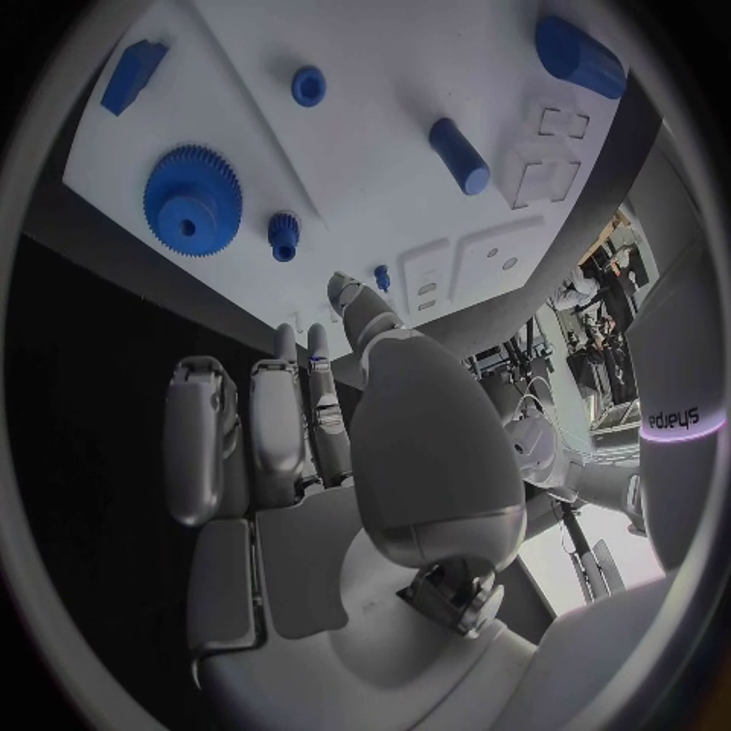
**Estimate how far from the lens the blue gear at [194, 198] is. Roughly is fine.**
Around 3 inches.

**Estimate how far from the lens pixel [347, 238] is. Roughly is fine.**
Around 6 inches.

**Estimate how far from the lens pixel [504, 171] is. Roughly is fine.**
Around 4 inches.

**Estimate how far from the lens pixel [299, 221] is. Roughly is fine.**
Around 5 inches.

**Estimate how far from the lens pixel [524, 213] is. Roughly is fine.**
Around 6 inches.

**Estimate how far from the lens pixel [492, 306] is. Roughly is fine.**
Around 13 inches.

